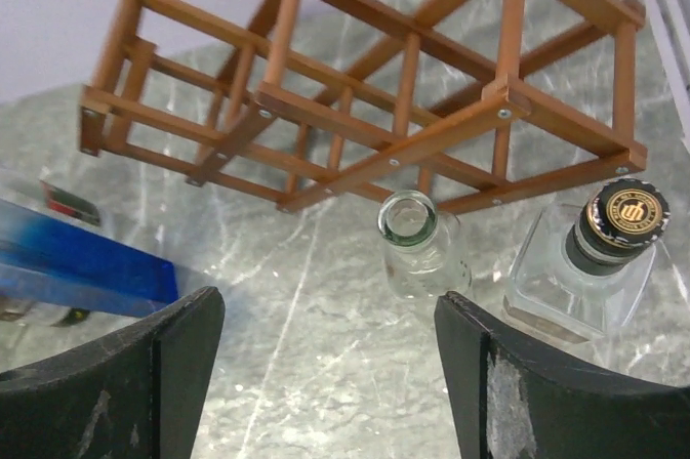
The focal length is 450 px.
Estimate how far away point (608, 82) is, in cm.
46.6
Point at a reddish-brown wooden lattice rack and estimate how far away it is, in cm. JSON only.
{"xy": [499, 99], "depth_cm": 24.4}
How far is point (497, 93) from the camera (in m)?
0.246
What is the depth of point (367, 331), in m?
0.466
